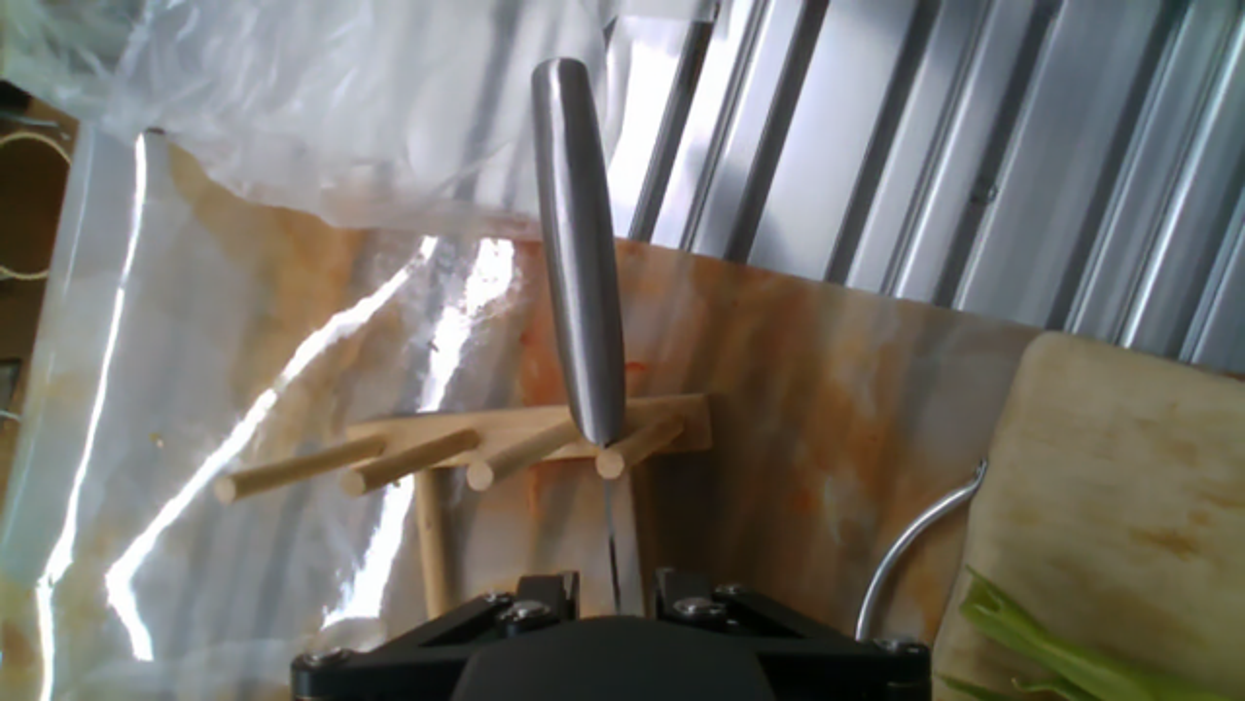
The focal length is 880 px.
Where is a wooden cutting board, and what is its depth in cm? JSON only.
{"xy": [1109, 505], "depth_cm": 30.1}
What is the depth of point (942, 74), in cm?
32.7
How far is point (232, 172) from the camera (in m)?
0.312
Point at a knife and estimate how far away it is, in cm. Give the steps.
Position in the image: (576, 226)
Edges: (558, 58), (601, 447)
Span in pixels = √((601 - 558)² + (447 - 58)²) = 391 px
Real span ≈ 12.0 cm
Distance from the camera = focal length × real span / span in pixels = 880 × 12.0 / 391 = 27.0 cm
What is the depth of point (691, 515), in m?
0.356
